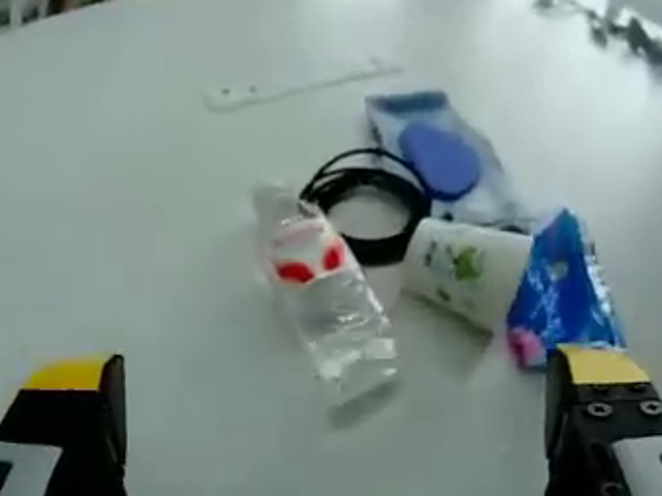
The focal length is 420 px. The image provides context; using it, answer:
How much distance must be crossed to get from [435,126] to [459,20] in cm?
46.1

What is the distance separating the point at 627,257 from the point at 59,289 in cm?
52.3

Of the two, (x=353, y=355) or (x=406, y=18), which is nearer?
(x=353, y=355)

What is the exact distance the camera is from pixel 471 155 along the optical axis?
0.41m

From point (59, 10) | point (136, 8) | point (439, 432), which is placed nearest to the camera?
point (439, 432)

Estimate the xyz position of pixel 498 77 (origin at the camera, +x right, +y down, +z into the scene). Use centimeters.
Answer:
(26.5, -25.7, 57.3)

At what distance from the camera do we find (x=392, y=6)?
0.75 metres

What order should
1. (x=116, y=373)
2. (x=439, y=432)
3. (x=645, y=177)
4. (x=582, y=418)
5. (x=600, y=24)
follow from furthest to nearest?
(x=600, y=24) > (x=645, y=177) > (x=439, y=432) > (x=116, y=373) > (x=582, y=418)

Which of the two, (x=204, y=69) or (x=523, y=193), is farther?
(x=204, y=69)

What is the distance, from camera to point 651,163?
1.520ft

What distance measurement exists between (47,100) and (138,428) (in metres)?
0.47

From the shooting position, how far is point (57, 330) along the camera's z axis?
0.861ft

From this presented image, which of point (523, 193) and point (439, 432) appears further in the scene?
point (523, 193)

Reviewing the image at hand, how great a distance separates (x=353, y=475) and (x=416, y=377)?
3.16 inches

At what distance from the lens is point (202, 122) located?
43.7cm

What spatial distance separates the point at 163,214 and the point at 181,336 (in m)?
0.12

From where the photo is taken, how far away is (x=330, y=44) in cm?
59.4

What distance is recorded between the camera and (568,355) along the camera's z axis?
0.328 ft

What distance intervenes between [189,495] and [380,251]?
0.740 ft

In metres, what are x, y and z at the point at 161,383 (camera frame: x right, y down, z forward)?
(-0.111, 0.094, 0.253)

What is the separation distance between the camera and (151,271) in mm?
308

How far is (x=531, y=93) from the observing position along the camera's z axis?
0.55 m

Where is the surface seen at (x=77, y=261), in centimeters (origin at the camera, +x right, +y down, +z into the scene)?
(-21.2, 1.9, 30.4)
